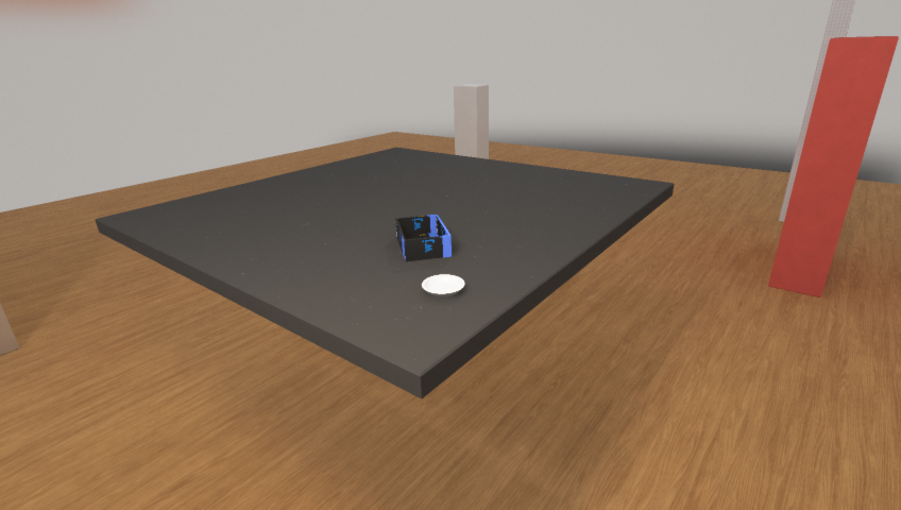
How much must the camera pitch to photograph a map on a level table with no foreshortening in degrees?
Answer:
67
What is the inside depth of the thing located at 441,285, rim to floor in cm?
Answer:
0.7
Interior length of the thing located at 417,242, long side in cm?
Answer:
9.6
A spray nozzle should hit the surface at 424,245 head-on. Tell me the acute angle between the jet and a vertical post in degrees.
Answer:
90
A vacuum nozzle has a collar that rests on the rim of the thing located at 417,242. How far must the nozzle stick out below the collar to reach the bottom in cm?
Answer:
3.0
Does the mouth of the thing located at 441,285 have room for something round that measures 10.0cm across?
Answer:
no
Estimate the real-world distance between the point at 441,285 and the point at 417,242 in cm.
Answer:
9.7
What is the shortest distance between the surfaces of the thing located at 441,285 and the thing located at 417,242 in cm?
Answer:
7.6
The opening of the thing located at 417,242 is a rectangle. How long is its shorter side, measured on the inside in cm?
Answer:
6.2
